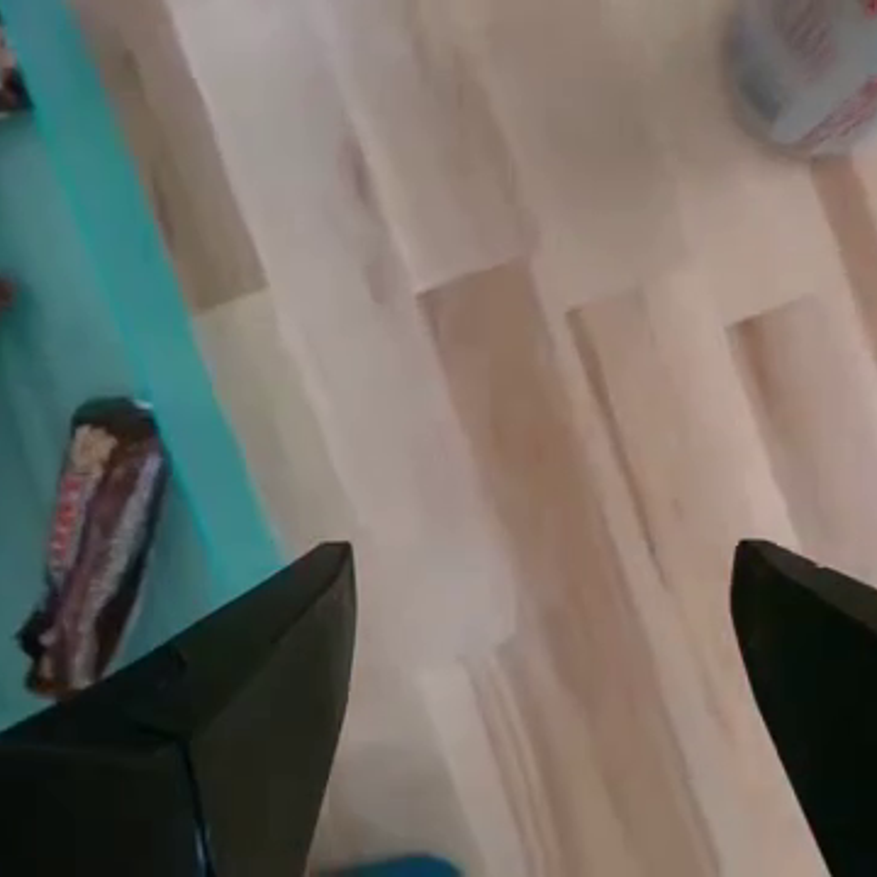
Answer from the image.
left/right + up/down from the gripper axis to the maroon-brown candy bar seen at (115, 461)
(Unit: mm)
120mm to the left, 34mm down.
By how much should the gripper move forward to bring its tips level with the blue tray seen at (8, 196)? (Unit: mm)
Roughly 174mm.
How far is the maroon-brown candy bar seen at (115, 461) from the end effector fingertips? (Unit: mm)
Roughly 175mm.
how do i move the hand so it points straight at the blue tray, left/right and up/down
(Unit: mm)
167mm to the left, 40mm up.
